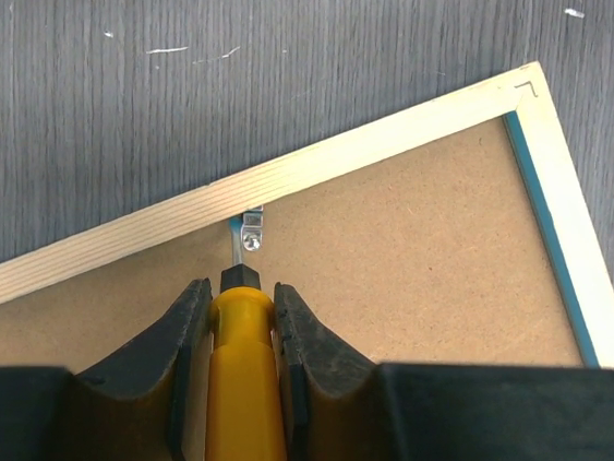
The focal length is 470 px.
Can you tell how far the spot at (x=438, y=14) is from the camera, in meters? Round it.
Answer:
about 0.20 meters
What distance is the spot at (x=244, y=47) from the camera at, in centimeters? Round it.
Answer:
about 19 centimeters
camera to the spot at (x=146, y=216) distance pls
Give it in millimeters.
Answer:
about 184 millimeters
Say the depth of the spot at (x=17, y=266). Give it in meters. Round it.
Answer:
about 0.18 meters
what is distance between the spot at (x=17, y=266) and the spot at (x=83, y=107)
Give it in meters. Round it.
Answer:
about 0.07 meters
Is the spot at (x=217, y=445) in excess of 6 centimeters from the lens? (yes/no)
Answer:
yes
